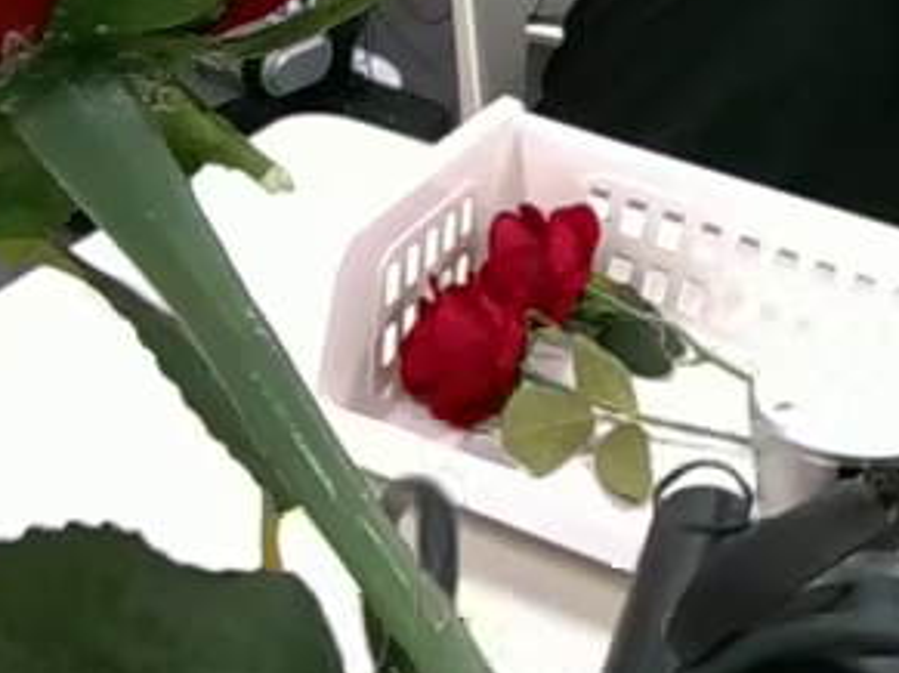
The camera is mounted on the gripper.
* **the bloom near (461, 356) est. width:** 6.4 cm
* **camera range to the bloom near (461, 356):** 63.4 cm
